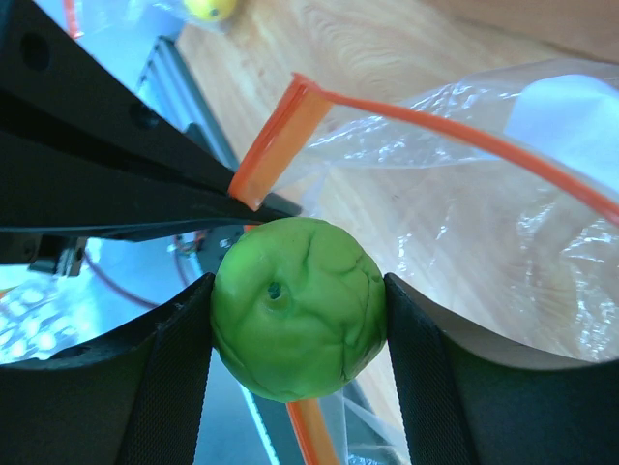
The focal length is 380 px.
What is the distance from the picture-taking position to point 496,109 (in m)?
0.244

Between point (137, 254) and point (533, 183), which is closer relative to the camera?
point (533, 183)

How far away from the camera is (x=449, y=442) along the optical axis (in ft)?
0.260

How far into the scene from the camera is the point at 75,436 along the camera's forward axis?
0.058 meters

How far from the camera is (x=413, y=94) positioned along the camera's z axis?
0.287 metres

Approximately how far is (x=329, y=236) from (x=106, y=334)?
0.071m

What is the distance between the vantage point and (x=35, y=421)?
50 mm

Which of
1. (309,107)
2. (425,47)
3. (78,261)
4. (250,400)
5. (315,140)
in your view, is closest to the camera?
(309,107)

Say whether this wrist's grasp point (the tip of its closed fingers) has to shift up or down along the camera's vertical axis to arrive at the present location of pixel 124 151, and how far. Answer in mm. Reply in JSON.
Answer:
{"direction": "up", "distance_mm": 43}

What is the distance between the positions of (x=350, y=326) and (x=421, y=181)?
0.192m

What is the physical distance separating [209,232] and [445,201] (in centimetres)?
28.8

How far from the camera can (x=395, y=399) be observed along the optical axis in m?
0.284

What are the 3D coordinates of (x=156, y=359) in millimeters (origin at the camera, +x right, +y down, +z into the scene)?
(-32, 28, 81)

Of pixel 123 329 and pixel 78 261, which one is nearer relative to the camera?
pixel 123 329

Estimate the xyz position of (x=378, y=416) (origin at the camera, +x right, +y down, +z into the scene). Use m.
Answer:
(0.058, 0.146, 0.293)

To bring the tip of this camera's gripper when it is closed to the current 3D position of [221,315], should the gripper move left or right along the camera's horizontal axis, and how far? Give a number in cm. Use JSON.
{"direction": "left", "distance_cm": 2.5}

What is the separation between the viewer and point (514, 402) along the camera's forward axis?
0.055 m

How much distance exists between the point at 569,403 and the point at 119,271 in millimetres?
712

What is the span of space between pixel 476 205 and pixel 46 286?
2.621 ft

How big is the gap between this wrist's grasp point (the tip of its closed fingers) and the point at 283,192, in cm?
24.2

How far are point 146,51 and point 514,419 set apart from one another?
678mm

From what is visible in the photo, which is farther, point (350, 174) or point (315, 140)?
point (315, 140)

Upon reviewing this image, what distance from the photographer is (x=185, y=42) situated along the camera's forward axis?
547mm

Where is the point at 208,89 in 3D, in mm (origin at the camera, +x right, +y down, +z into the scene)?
(-128, -187, 495)

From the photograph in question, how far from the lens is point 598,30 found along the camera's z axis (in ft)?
0.680

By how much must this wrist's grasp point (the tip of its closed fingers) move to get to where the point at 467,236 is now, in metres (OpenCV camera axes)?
(0.111, -0.016, 0.104)

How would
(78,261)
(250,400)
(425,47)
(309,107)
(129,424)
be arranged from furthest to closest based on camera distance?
(250,400)
(425,47)
(78,261)
(309,107)
(129,424)
